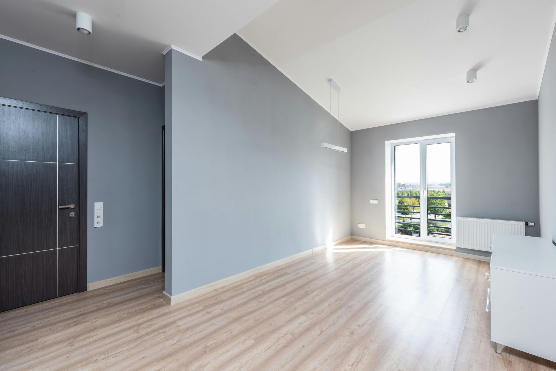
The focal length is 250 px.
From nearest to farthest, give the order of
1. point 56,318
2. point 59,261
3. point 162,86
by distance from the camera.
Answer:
point 56,318 → point 59,261 → point 162,86

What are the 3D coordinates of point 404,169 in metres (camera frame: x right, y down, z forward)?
(3.04, -0.38, 5.96)

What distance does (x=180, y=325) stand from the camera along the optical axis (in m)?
2.46

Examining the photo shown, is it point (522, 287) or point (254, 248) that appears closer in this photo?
point (522, 287)

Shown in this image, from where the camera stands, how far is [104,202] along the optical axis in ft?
11.0

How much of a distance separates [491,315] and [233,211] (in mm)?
2924

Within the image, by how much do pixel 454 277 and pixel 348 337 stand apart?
2534 millimetres

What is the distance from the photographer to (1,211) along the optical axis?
2.65 m

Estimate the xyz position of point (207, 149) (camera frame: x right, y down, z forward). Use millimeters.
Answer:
(-927, -474, 3236)

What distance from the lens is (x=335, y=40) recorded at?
3504 millimetres

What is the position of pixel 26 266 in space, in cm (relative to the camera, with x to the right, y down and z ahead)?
(-284, 92, 279)

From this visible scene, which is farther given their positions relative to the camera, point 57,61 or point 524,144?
point 524,144

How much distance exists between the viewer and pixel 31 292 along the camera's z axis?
2816 mm

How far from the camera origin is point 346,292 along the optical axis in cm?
329

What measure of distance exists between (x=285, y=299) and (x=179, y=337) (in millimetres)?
1284

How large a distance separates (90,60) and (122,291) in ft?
9.82

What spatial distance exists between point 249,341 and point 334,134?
476 centimetres

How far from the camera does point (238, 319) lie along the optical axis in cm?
260

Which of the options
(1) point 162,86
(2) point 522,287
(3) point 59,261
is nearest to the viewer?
(2) point 522,287

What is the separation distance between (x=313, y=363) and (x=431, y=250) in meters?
4.45

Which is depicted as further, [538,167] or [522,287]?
[538,167]

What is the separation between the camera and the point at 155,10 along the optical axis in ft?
7.58

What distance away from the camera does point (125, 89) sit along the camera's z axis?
3549 mm
